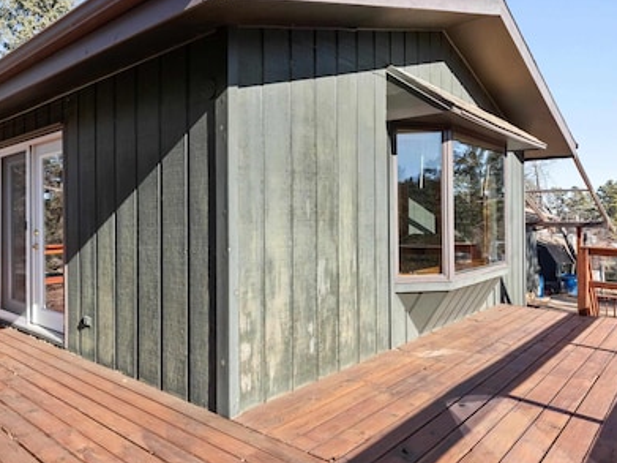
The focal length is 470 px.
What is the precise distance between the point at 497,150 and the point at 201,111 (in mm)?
3983

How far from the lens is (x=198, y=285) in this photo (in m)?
2.61

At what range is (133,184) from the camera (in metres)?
2.94

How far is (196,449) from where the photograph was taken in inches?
83.8

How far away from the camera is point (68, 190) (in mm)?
3480

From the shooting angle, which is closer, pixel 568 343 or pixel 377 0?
pixel 377 0

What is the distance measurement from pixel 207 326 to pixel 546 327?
11.9 feet

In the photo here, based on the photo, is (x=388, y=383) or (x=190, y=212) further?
(x=388, y=383)

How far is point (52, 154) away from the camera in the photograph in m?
3.83

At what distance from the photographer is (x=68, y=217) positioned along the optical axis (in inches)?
137

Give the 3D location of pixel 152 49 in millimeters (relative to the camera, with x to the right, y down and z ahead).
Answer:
(-952, -1109, 2653)

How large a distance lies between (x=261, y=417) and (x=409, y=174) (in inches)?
91.7

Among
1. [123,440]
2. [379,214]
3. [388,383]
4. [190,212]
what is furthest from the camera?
[379,214]

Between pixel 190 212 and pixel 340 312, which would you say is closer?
pixel 190 212

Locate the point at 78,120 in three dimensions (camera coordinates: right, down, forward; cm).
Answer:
(-182, -87, 340)

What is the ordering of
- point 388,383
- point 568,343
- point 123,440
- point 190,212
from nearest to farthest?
point 123,440 < point 190,212 < point 388,383 < point 568,343

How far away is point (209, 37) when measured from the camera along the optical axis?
246 cm

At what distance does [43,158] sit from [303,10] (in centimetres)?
286

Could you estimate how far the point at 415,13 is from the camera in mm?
3364

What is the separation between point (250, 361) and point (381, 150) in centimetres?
191

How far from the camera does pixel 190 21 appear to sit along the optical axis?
225 centimetres

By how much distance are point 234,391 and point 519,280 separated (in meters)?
5.22

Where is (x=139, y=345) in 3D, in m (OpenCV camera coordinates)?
(-1.10, 0.73, 2.96)
